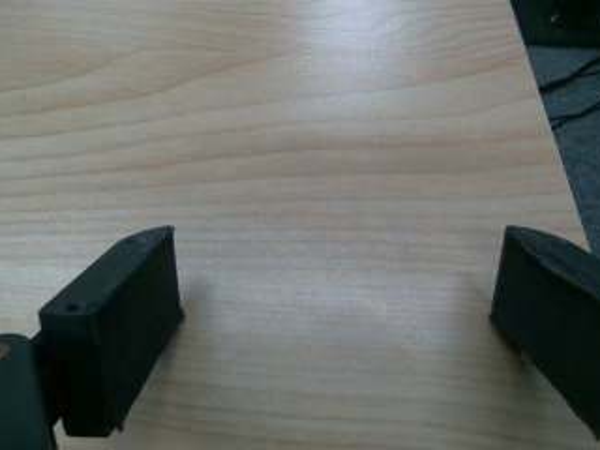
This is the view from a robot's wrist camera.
<question>Which sits further from the lens, the spot at pixel <525, 96> or the spot at pixel <195, 227>?</question>
<answer>the spot at pixel <525, 96></answer>
<question>Estimate depth: the spot at pixel <222, 355>. I need it in centimetres.</question>
<answer>10.4 centimeters</answer>
<question>Would you say the spot at pixel <239, 413> sits under 5 centimeters away from the camera?</question>
<answer>no</answer>
<question>From where this photo was taken, how far away is the spot at pixel <209, 411> in centimetres?</question>
<answer>9.8 centimeters</answer>
